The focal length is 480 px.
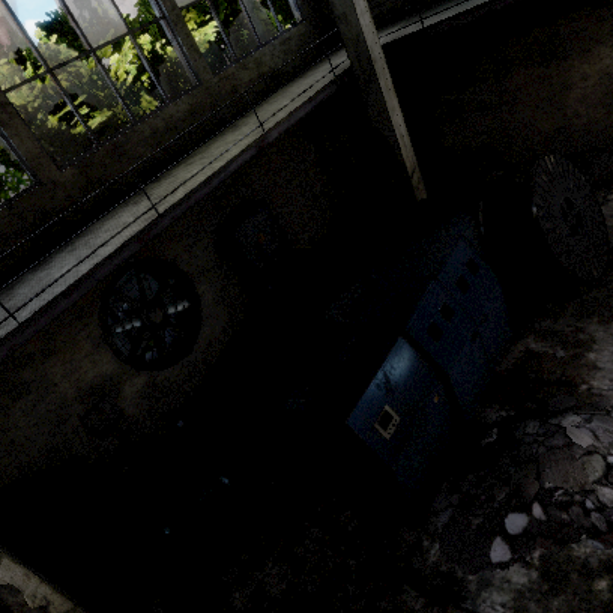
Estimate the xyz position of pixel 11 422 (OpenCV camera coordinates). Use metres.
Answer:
(-4.71, 1.88, 7.41)

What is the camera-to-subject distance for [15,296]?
6.46 metres

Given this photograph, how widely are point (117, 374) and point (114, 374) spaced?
0.20ft

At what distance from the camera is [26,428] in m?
7.57

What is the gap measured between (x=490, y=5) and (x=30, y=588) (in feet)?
36.1

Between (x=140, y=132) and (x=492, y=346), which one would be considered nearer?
(x=492, y=346)

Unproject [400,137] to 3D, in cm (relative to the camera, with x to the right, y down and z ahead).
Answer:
(193, -346, 1033)

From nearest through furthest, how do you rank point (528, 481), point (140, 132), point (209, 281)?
1. point (528, 481)
2. point (140, 132)
3. point (209, 281)

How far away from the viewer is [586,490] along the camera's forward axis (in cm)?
504

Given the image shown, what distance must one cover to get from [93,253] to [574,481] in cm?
612

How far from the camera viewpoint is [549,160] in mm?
7512

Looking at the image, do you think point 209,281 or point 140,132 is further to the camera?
point 209,281

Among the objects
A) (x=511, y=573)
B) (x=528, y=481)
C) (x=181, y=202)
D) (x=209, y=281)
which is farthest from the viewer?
(x=209, y=281)

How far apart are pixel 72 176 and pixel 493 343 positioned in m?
7.35

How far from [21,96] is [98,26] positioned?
3158 mm

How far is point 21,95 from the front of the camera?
13048 mm

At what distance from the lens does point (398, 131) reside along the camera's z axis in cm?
1028

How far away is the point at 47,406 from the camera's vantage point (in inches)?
308

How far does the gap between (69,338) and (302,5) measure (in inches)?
391

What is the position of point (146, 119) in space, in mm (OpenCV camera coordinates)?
(-3032, -3476, 9247)

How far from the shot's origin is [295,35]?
12290 millimetres

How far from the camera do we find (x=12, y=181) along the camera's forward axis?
61.7 feet

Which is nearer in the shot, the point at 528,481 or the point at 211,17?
the point at 528,481
